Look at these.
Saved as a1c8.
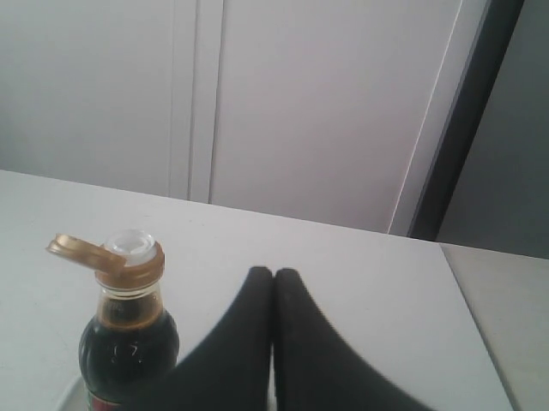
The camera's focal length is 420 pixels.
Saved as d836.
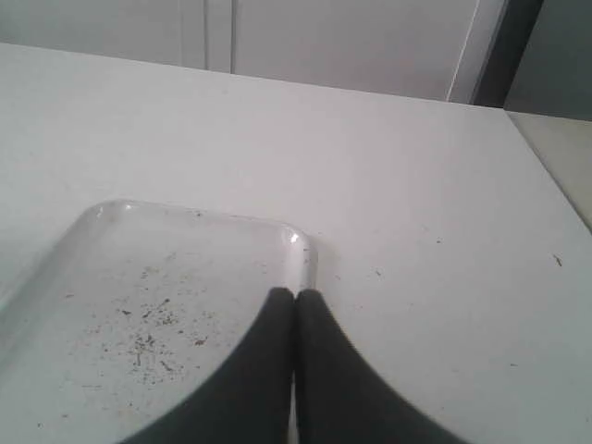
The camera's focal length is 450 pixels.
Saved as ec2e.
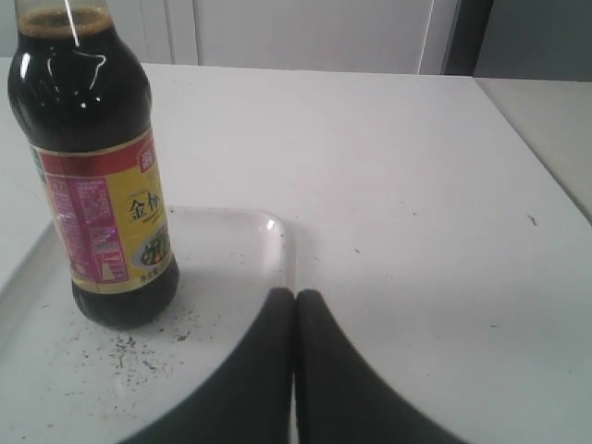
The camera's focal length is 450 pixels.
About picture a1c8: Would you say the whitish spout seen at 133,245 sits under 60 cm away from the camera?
Yes
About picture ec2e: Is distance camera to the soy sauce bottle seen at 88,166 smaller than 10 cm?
No
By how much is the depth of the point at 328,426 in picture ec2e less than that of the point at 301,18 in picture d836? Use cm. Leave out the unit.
84.8
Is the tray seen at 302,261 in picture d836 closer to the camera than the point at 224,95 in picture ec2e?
Yes
